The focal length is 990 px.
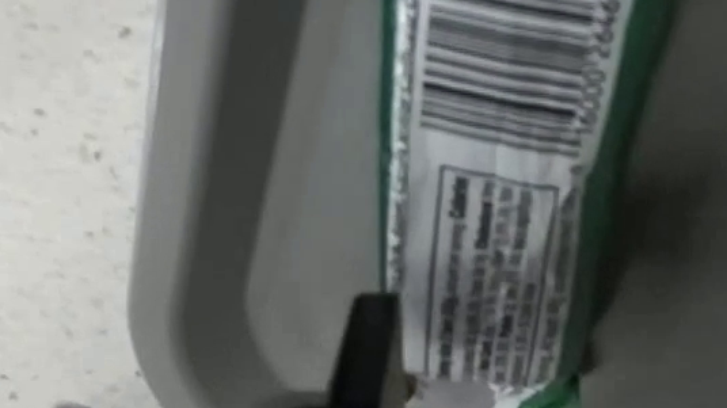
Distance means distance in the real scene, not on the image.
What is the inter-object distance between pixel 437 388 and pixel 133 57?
3.78 inches

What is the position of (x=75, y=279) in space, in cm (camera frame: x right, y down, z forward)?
(-6.5, 1.7, 23.4)

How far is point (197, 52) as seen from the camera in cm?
16.6

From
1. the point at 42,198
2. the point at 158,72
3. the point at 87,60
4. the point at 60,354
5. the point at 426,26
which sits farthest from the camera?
the point at 60,354

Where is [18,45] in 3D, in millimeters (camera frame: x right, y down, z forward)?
(-64, -30, 197)

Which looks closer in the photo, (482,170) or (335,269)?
(482,170)

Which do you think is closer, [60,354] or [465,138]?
[465,138]

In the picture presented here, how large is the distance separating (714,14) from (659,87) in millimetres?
16

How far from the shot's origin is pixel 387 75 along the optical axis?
0.495ft

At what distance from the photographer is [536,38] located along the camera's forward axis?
5.37 inches

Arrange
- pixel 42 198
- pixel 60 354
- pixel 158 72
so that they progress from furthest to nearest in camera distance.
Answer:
pixel 60 354, pixel 42 198, pixel 158 72

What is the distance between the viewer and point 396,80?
0.487 ft

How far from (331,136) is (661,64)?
62 mm

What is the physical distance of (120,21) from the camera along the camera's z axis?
0.187 meters

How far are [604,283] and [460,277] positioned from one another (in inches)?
1.60

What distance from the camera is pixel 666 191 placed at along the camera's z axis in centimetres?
17.5

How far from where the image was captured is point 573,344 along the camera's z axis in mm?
174

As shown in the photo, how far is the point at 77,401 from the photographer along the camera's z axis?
26.3 centimetres

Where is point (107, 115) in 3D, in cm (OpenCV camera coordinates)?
(-4.9, -1.7, 20.2)

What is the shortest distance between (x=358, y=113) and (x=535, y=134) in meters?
0.046

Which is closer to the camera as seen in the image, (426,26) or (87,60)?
(426,26)

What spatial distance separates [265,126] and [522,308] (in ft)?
0.196

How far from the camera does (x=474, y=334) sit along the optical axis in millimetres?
173
